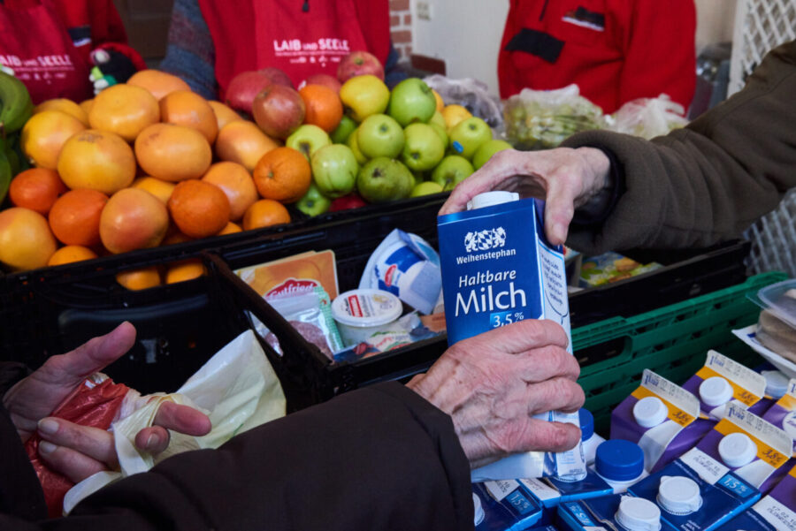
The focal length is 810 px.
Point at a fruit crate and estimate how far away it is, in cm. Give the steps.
Position in the image: (664, 343)
Edges: (579, 380), (786, 276)
Span in pixels = √((786 − 579)² + (380 − 276)²) = 232 px
Physical span ≈ 21.1 cm
Depth = focal length × physical span / span in pixels = 810 × 21.1 / 232 = 73.7 cm
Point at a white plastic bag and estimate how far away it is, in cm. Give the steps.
Position in the image: (207, 391)
Edges: (64, 499), (271, 367)
Span in pixels = √((271 − 64)² + (499 − 367)²) = 246 px
Physical span ≈ 20.0 cm
Depth = focal length × physical span / span in pixels = 810 × 20.0 / 246 = 65.9 cm
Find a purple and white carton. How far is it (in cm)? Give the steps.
Position in the image: (658, 421)
Edges: (630, 395), (689, 448)
Span in pixels = √((689 − 630)² + (448 − 395)²) = 79 px
Physical span ≈ 6.2 cm
Depth = focal length × physical span / span in pixels = 810 × 6.2 / 79 = 63.6 cm
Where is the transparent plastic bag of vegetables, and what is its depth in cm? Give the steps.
Position in the image: (548, 117)
Edges: (505, 123), (601, 109)
Span in pixels = √((601 − 505)² + (123 − 109)²) = 97 px
Physical span ≈ 15.2 cm
Depth = focal length × physical span / span in pixels = 810 × 15.2 / 97 = 126.9 cm
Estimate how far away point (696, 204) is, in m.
0.79
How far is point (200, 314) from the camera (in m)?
0.87
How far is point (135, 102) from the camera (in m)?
0.99
